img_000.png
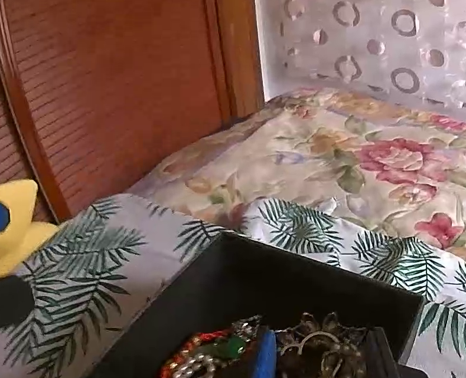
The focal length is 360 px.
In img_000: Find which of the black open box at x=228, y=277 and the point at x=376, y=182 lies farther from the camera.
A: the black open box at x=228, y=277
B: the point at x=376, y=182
B
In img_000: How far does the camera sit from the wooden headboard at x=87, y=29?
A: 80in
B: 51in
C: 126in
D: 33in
D
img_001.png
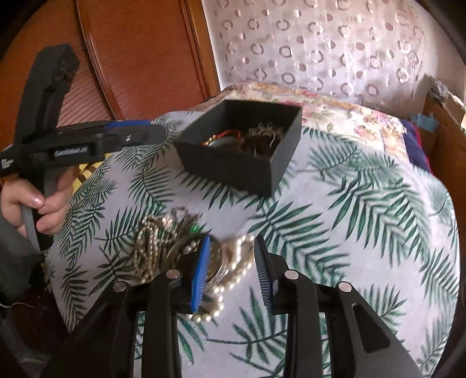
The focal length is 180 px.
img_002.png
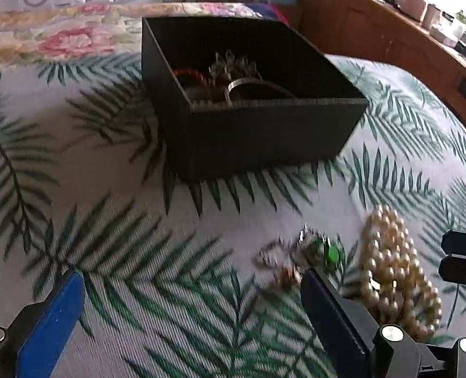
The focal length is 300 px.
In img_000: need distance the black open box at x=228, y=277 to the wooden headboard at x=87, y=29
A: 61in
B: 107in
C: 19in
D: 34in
D
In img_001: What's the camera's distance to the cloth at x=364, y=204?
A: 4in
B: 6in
B
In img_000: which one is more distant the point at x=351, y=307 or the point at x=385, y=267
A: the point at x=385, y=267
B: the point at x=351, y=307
A
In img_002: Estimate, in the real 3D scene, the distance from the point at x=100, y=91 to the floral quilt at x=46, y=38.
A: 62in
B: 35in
B
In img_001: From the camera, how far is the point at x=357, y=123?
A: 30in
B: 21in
A
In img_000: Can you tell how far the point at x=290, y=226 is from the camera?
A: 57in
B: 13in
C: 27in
C
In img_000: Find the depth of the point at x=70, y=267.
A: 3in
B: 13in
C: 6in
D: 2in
B
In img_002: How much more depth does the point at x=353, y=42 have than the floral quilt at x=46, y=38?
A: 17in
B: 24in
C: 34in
B
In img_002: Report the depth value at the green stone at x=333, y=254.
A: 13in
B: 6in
B
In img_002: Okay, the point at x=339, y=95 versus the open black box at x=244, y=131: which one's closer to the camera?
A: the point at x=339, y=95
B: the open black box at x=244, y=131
B
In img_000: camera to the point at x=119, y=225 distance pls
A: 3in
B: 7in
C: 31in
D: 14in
D
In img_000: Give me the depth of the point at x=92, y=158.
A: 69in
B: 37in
B
